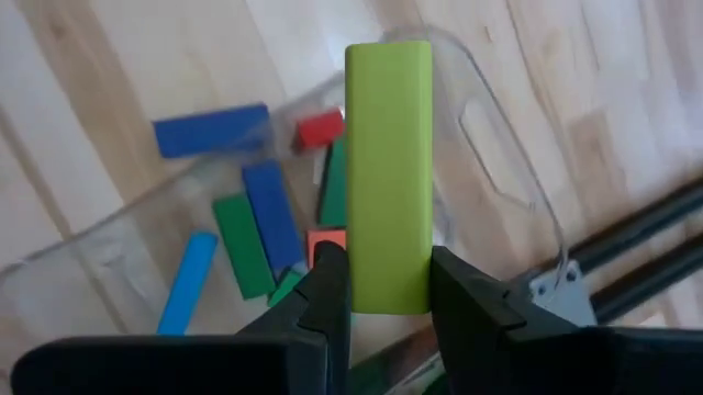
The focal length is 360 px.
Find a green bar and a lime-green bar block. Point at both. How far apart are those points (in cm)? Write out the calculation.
Green bar: pixel (237, 230), depth: about 24.6 cm
Lime-green bar block: pixel (389, 67), depth: about 9.5 cm
Gap in the image plane: about 10.8 cm
Depth gap = 24.6 - 9.5 = 15.1 cm
Total distance = sqrt(gap in the image plane^2 + depth gap^2) = sqrt(10.8^2 + 15.1^2) = 18.6 cm
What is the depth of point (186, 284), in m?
0.233
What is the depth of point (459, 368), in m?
0.083
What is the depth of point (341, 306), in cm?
7.7
